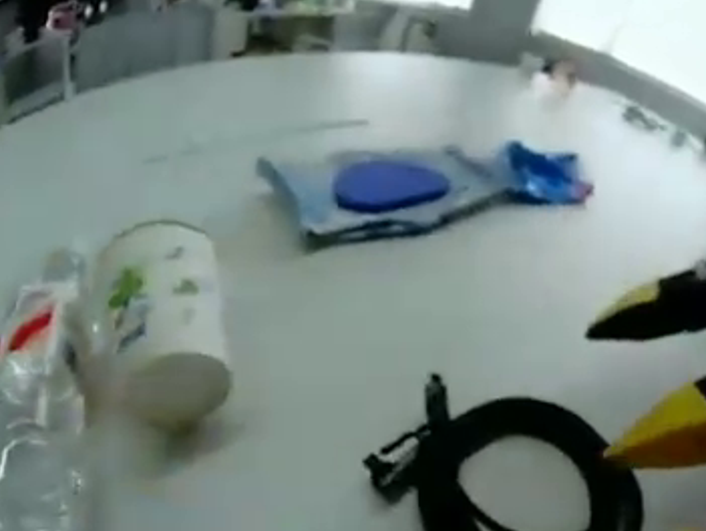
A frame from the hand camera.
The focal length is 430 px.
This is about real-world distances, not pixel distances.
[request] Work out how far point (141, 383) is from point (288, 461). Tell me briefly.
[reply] 3 in
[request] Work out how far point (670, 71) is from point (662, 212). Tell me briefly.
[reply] 80 in
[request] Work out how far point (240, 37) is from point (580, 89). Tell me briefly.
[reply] 193 in
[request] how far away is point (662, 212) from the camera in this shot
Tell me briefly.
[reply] 19 in from the camera.
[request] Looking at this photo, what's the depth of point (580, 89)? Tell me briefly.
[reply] It's about 52 in away.
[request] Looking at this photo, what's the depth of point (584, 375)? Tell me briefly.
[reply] Point (584, 375) sits about 9 in away.
